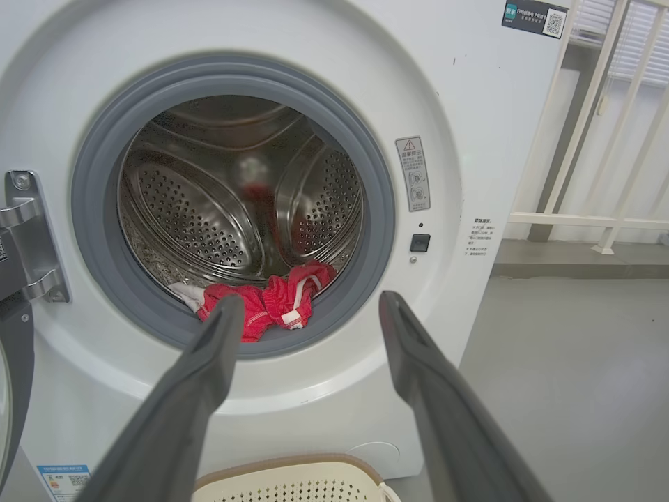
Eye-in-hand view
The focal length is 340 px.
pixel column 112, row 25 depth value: 24.6 centimetres
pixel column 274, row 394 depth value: 45.3 centimetres
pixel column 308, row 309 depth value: 44.7 centimetres
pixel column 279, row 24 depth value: 27.0 centimetres
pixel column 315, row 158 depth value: 65.3 centimetres
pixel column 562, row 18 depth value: 30.0 centimetres
